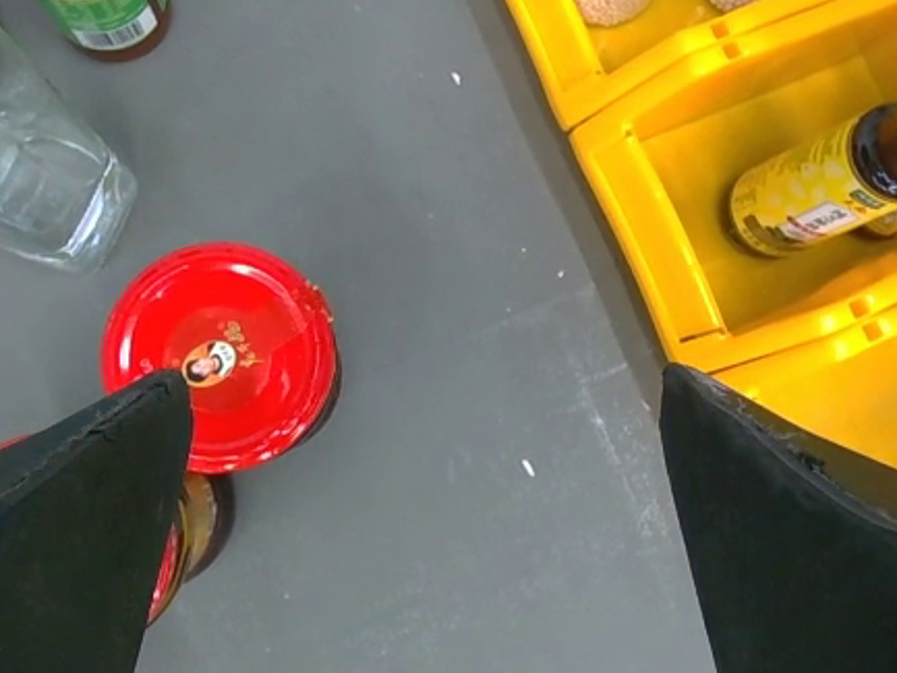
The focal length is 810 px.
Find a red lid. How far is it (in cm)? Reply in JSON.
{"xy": [228, 313], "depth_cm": 22.9}
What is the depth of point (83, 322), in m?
0.357
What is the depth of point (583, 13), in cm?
38.4
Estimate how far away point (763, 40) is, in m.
0.318
